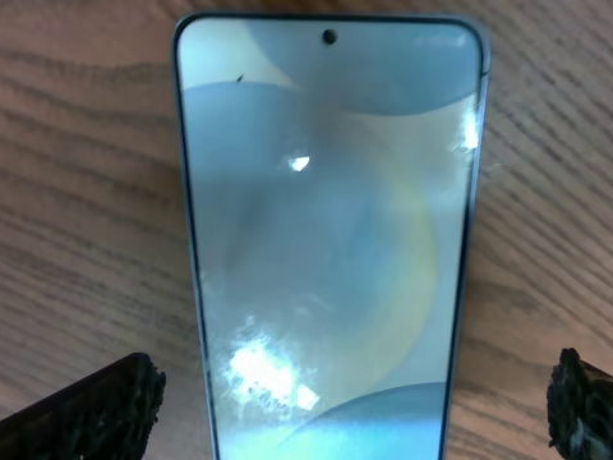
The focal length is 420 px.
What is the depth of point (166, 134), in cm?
11.5
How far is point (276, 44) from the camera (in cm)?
10.0
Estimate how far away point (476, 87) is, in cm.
10.4
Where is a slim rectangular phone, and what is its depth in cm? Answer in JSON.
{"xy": [331, 104], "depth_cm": 10.4}
